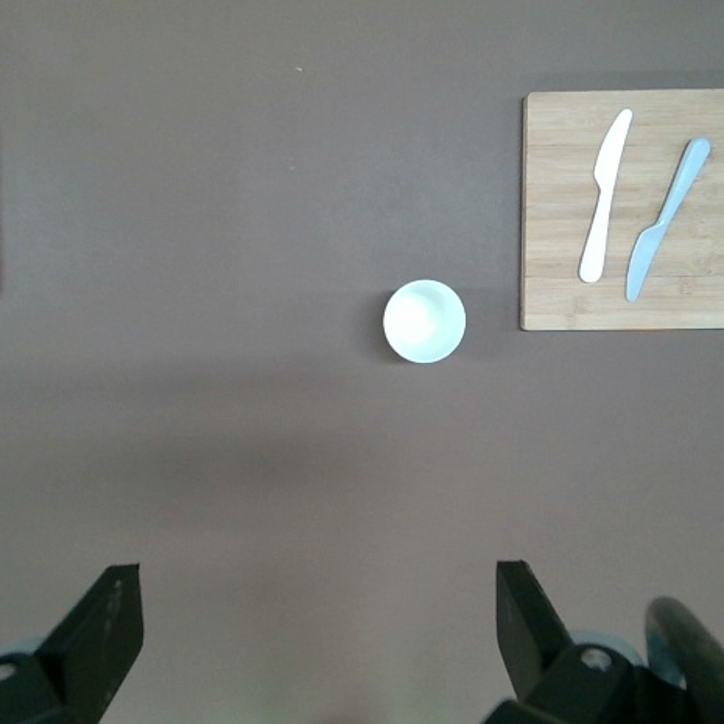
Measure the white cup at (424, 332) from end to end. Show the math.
True size ≈ 8.1 cm
Opposite edges: (424, 281), (424, 362)
Apparent size = 362 - 281 = 81 px
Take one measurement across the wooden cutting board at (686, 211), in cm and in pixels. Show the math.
True size ≈ 23.9 cm
Opposite edges: (685, 91), (688, 327)
Apparent size = sqrt((688 - 685)^2 + (327 - 91)^2) = 236 px
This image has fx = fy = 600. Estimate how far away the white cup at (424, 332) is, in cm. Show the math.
Depth = focal length * true size / apparent size = 600 * 8.1 / 81 = 60.0 cm
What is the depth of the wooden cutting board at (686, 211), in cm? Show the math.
Depth = focal length * true size / apparent size = 600 * 23.9 / 236 = 60.8 cm
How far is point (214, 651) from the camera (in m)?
0.687
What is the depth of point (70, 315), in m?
0.644
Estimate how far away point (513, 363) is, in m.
0.645
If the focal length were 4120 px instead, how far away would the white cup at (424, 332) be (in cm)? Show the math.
Depth = focal length * true size / apparent size = 4120 * 8.1 / 81 = 412.0 cm
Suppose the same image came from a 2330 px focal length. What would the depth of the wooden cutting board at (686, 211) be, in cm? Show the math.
Depth = focal length * true size / apparent size = 2330 * 23.9 / 236 = 236.0 cm
